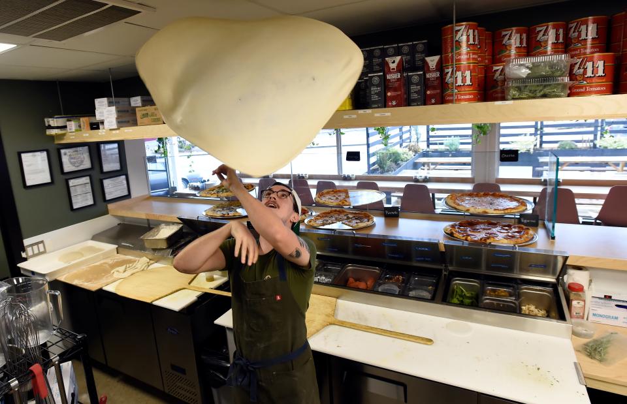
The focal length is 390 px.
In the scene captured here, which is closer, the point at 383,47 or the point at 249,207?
the point at 249,207

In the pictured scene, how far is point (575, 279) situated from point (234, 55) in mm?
2177

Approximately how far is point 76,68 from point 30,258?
180cm

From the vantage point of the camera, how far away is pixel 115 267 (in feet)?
11.1

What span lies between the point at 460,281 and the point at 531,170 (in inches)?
31.6

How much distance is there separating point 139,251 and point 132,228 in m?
0.61

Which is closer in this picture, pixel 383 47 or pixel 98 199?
pixel 383 47

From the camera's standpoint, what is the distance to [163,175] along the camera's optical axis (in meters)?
4.18

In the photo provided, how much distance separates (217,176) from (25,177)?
3376 mm

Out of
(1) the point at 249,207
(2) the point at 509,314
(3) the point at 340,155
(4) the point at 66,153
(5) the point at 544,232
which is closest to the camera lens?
(1) the point at 249,207

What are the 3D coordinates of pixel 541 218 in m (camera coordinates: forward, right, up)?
(2.49, 1.45, -0.10)

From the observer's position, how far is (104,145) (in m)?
4.20

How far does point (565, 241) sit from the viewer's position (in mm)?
2244

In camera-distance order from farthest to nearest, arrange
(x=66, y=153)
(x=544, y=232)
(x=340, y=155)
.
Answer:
(x=66, y=153) → (x=340, y=155) → (x=544, y=232)

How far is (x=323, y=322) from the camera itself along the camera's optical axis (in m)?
2.20

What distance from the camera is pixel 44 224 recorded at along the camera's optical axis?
147 inches

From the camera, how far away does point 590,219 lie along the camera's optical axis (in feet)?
11.8

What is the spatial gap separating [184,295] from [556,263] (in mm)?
2363

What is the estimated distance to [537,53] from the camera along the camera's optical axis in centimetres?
197

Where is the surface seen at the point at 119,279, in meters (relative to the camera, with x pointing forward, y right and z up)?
(3.14, -1.56, -0.63)

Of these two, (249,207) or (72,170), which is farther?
(72,170)

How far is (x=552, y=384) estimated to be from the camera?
161 centimetres

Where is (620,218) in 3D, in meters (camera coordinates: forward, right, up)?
(3.43, 2.69, -0.15)
